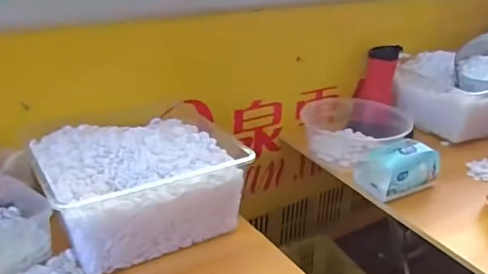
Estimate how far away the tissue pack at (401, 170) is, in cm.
87.7
